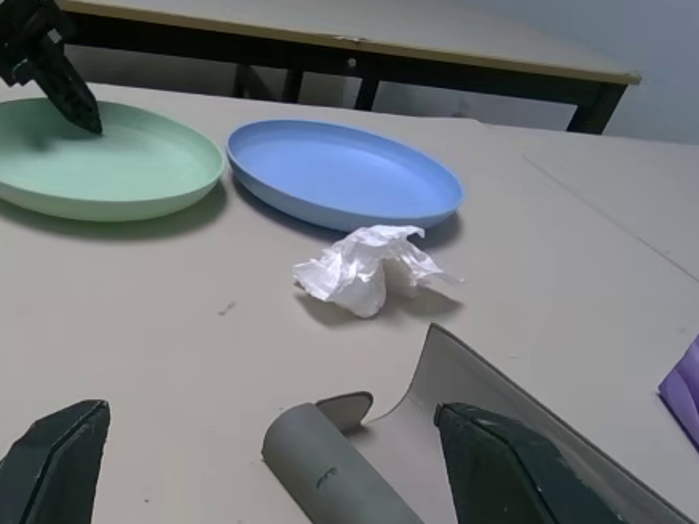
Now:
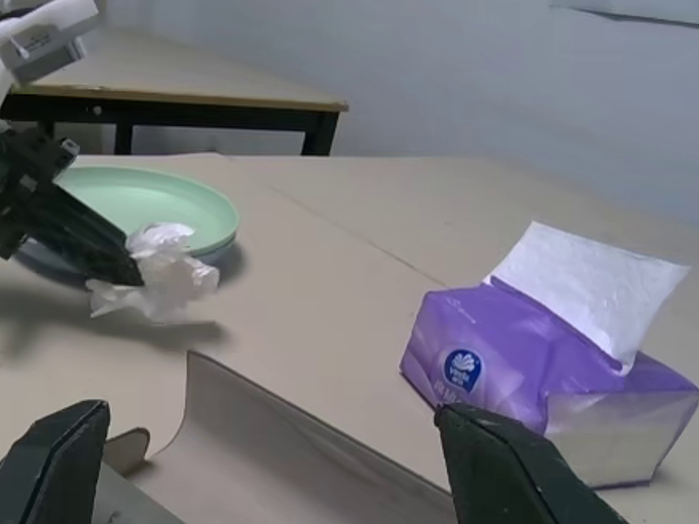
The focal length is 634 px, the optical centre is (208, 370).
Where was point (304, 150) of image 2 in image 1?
[570, 126]
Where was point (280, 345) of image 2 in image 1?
[519, 337]
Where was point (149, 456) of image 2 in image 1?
[366, 421]
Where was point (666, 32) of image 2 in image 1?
out of view
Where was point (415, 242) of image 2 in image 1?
out of view
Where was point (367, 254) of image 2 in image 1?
[638, 254]
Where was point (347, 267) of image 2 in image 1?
[610, 264]
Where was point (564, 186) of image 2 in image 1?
out of view
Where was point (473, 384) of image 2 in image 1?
out of view
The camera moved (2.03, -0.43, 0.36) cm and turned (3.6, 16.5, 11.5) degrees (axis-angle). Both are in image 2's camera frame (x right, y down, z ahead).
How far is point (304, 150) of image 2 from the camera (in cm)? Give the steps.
In image 1: (570, 126)
Lens distortion: small
With the camera's turn undone = (570, 126) rotated by (-3.6, -16.5, -11.5) degrees = (309, 150)
Shift in x = 309 − 304 = 5 px, too small to triangulate
Estimated depth ≈ 154.7 cm
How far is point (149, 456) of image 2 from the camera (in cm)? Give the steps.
In image 1: (366, 421)
Lens distortion: small
With the camera's turn undone = (366, 421) rotated by (-3.6, -16.5, -11.5) degrees = (192, 445)
Shift in x = 192 − 149 = 43 px
Pixels from centre = 192 − 208 = -16 px
Depth = (focal length × move right − pixels from centre × move ahead) / shift = (634 × 2.03 − (-16) × 0.36) / 43 = (1287.02 − (-5.76)) / 43 = 1292.78 / 43 = 30.1 cm
